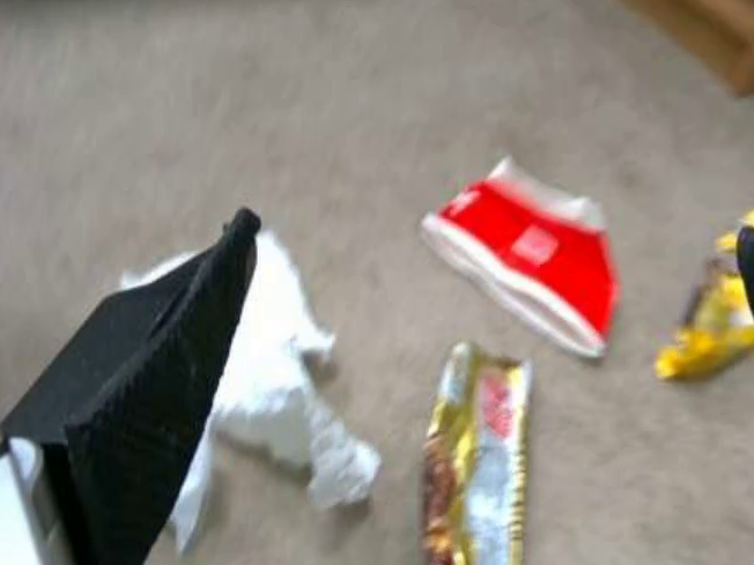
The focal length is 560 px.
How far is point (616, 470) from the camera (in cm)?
32.7
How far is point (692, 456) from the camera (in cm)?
34.1
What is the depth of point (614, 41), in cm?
73.0
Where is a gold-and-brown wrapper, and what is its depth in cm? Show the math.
Location: (474, 478)
Endpoints: (424, 476), (525, 481)
Apparent size = √((525 − 424)² + (481 − 476)²) = 101 px
True size ≈ 5.6 cm
Depth = focal length × true size ÷ apparent size = 560 × 5.6 ÷ 101 = 31.0 cm
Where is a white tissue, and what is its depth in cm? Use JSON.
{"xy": [270, 407], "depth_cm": 30.7}
